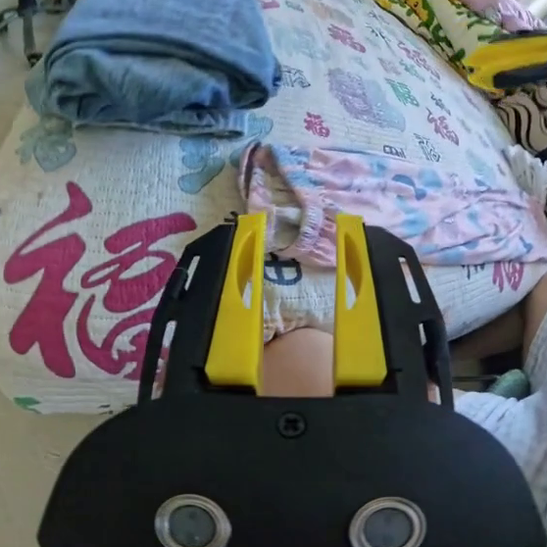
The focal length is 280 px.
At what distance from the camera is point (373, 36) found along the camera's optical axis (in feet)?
2.184

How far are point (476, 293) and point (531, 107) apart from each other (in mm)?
1352

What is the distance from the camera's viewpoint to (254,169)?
311 millimetres

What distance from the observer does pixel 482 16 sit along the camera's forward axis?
723 millimetres

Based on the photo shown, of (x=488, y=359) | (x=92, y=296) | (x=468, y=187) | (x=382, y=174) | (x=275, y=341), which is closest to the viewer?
(x=92, y=296)

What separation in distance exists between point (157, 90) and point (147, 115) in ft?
0.077

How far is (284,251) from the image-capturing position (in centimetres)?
29.2

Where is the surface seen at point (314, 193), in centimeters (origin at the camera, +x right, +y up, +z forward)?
(5.0, 9.8, 32.9)

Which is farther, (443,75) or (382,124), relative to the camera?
(443,75)

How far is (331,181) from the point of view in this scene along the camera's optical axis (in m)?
0.351

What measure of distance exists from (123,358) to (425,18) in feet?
6.058

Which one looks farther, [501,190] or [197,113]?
[501,190]

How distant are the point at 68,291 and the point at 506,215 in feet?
2.751

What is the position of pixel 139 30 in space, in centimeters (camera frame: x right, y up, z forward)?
(-14.0, 22.0, 17.8)

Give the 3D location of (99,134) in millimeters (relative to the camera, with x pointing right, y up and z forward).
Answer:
(-220, 155, 272)

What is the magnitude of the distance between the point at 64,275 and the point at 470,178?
78.7 centimetres

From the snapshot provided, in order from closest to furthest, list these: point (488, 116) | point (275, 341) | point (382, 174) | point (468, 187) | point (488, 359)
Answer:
point (275, 341), point (382, 174), point (468, 187), point (488, 359), point (488, 116)

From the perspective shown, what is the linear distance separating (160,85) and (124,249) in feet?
0.503

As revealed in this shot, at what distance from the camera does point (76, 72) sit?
0.172 metres

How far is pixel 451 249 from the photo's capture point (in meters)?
0.412

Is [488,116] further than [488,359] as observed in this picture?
Yes

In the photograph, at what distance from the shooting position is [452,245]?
0.419 metres

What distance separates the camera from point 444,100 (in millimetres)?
673
